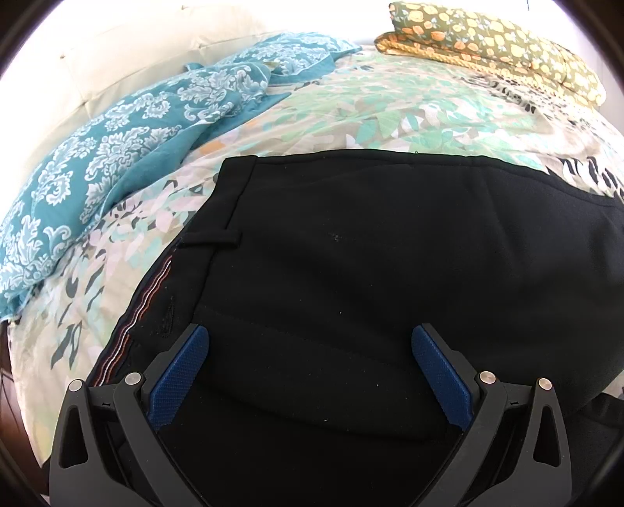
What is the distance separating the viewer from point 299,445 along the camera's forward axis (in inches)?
3.08

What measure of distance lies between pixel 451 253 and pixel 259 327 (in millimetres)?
104

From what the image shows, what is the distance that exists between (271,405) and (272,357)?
0.02 m

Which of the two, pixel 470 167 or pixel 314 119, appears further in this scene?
pixel 314 119

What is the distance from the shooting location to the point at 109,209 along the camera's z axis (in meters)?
0.26

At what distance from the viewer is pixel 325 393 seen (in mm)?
85

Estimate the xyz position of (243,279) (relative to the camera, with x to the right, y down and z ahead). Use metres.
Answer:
(-0.034, 0.011, 0.123)

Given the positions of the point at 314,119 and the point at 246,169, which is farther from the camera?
the point at 314,119

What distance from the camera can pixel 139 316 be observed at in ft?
0.42

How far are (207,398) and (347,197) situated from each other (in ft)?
0.47

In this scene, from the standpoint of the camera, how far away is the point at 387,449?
0.236 feet

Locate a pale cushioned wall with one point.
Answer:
(137,43)

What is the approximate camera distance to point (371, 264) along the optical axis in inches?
4.49

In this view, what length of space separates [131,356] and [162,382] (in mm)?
75

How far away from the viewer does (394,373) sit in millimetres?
89

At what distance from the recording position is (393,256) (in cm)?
11.5

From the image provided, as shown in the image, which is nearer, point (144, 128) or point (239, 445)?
point (239, 445)

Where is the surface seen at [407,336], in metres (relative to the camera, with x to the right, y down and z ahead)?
(0.045, 0.036, 0.100)
